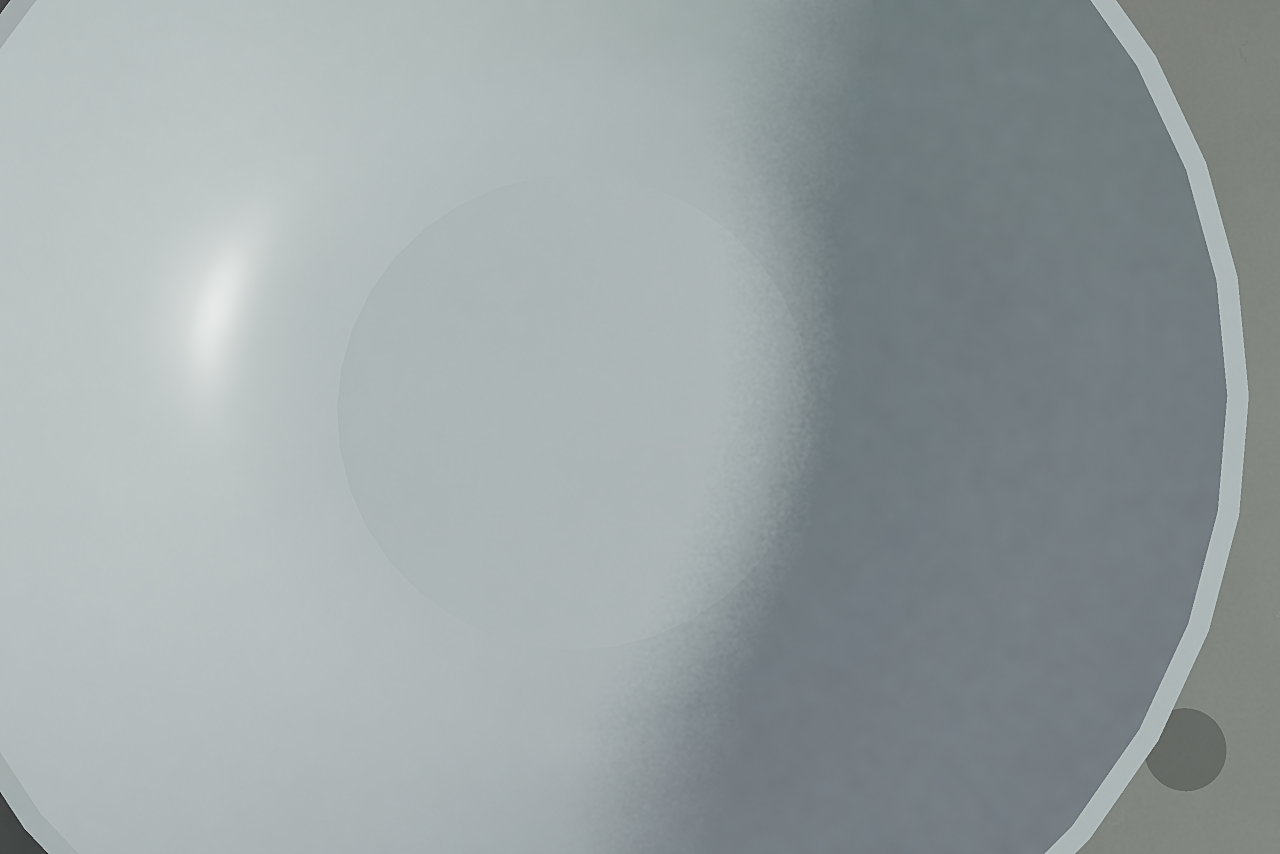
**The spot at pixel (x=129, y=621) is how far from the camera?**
11.3 inches

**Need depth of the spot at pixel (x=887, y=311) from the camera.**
12.1 inches

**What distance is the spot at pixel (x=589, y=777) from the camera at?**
11.8 inches

